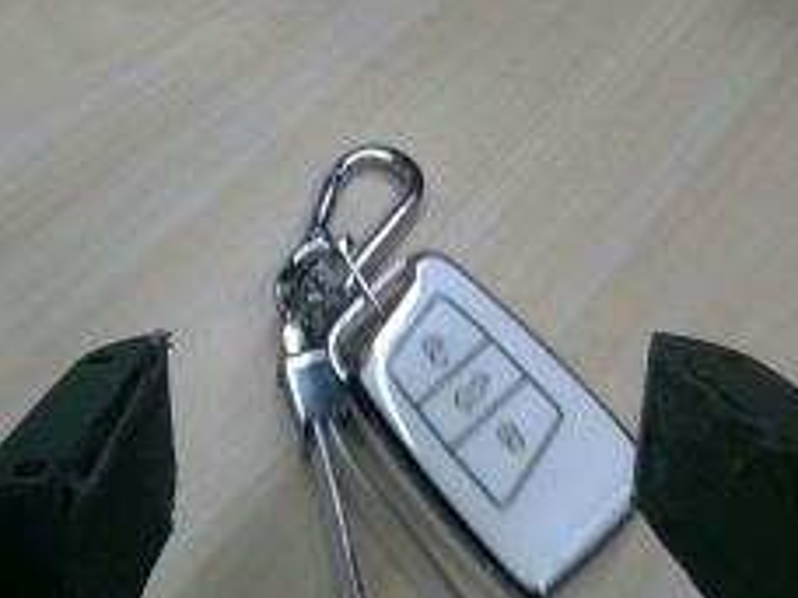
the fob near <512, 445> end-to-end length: 2.5 in
